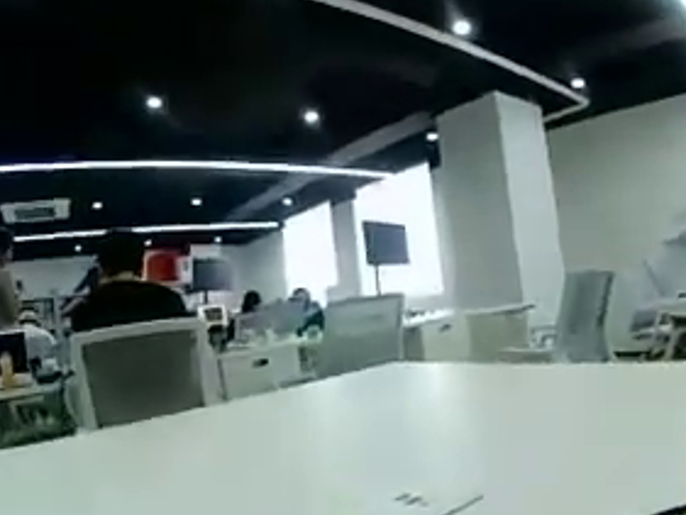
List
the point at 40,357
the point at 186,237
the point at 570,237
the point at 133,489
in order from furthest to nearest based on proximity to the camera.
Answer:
the point at 186,237, the point at 570,237, the point at 40,357, the point at 133,489

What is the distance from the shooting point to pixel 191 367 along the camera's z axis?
1.491 metres

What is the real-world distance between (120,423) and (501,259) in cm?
316.2

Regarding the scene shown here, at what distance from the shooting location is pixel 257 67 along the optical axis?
3772 mm

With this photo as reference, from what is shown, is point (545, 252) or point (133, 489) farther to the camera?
point (545, 252)

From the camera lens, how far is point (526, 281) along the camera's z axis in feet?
12.313

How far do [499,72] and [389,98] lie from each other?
39.32 inches

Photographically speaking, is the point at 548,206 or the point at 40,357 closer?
the point at 40,357

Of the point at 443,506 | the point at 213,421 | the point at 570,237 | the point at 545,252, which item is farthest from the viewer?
the point at 570,237

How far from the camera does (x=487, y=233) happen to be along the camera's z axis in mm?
3964

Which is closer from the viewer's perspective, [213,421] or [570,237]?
[213,421]

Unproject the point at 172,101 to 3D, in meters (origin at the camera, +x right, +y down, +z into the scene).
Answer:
(-1.501, -1.307, 4.077)

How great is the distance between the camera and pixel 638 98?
399.7 centimetres

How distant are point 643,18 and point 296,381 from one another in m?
3.328

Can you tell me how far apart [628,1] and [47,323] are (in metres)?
6.998

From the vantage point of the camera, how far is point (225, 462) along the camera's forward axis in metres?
0.463

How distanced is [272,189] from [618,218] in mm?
3866

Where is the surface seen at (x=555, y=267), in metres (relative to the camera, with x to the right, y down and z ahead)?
(1.742, 0.067, 3.996)

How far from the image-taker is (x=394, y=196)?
5.806 meters

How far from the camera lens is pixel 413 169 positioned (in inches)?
222.37

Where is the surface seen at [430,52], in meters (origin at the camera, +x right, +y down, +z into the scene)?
(0.600, -1.584, 3.716)

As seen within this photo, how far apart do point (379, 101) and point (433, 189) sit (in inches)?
51.94

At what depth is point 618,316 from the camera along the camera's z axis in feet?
13.620
